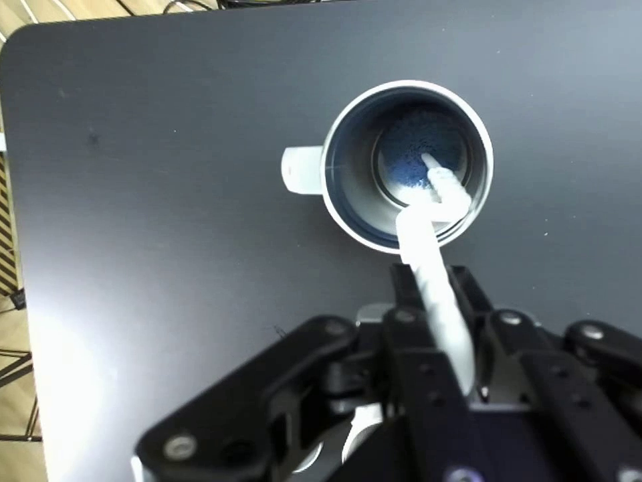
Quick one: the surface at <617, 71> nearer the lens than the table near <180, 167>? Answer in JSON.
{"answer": true}

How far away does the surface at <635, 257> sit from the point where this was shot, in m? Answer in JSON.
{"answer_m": 0.429}

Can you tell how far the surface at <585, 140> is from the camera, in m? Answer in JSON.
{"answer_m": 0.422}

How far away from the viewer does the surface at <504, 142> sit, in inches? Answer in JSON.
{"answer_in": 17.3}

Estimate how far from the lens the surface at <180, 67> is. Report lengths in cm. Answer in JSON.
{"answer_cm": 50.4}

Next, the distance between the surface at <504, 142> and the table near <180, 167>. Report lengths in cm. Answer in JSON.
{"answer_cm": 32.4}

